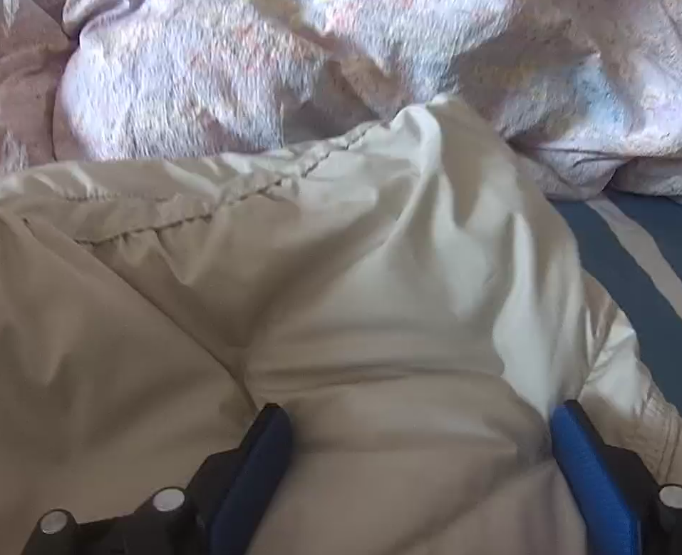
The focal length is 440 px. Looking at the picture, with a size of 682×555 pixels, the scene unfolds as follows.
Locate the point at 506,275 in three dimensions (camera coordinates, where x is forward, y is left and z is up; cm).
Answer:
(12.2, -4.8, 0.1)

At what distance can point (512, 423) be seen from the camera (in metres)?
0.107

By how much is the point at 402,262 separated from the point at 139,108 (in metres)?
0.178

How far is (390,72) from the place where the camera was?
21.5cm

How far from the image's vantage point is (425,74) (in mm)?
211

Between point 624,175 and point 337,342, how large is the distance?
11.28 inches

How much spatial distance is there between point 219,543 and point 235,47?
21.2 centimetres

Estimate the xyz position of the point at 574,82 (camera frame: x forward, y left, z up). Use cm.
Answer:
(22.5, -13.9, 12.5)

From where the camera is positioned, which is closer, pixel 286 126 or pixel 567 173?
pixel 286 126

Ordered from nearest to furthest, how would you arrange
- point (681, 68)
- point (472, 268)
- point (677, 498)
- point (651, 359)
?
1. point (677, 498)
2. point (472, 268)
3. point (651, 359)
4. point (681, 68)

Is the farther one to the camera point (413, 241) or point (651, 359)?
point (651, 359)

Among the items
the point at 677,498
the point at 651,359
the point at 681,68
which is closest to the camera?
the point at 677,498

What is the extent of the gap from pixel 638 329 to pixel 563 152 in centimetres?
13.5

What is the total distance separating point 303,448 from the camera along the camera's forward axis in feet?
0.365

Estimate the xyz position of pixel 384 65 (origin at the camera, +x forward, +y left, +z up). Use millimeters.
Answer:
(213, -19, 112)

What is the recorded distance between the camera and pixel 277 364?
12.7cm

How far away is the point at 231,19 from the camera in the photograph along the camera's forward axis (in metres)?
0.197

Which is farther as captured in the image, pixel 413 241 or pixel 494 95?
pixel 494 95

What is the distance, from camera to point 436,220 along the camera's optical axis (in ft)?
0.425

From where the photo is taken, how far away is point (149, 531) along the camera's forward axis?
65 mm

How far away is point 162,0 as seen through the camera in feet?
0.674

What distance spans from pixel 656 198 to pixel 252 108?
323mm

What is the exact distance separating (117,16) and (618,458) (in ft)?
1.057
